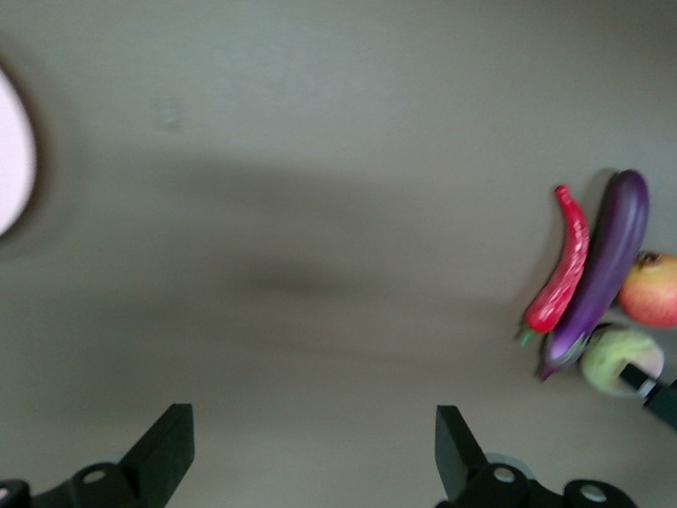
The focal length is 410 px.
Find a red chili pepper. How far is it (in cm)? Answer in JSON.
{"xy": [546, 309], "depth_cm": 43.9}
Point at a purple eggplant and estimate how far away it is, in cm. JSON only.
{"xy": [624, 212], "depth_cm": 41.0}
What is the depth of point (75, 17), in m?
0.315
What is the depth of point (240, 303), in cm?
40.8
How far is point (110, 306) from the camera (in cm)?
39.0
